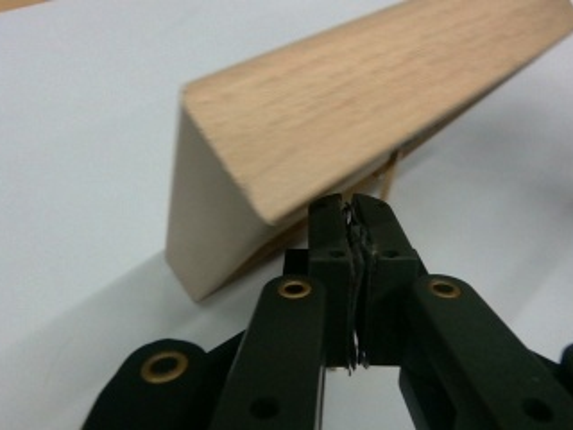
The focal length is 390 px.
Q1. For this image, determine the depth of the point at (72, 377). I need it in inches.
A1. Approx. 5.9 in

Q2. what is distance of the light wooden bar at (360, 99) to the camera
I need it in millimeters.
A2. Approx. 83 mm

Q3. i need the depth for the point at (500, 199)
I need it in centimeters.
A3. Approx. 21.3 cm

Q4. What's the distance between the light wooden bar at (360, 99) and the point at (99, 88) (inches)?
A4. Approx. 8.7 in

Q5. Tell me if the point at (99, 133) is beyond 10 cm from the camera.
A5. Yes

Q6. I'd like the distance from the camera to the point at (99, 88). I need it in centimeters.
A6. Approx. 25.0 cm

